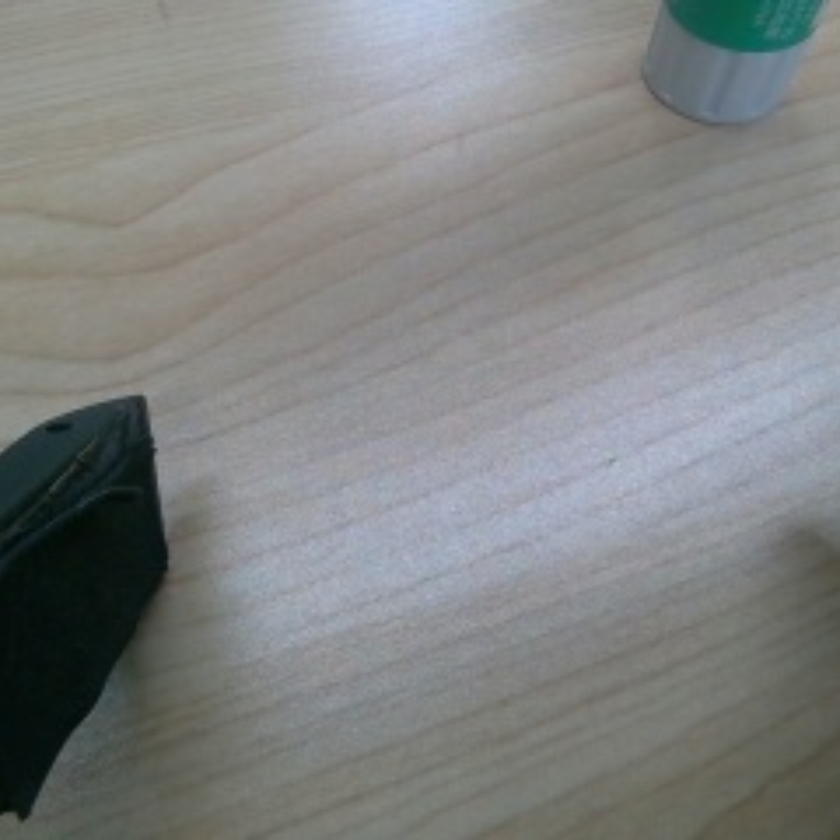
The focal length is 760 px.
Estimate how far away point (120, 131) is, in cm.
12.9
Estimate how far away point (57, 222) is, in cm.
12.1
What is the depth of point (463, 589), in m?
0.096
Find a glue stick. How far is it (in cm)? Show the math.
Position in the image: (729, 43)
Endpoints: (645, 61), (799, 61)
Apparent span = 799 − 645 = 154 px
True span ≈ 2.4 cm
Depth = focal length × true span / apparent span = 760 × 2.4 / 154 = 11.8 cm
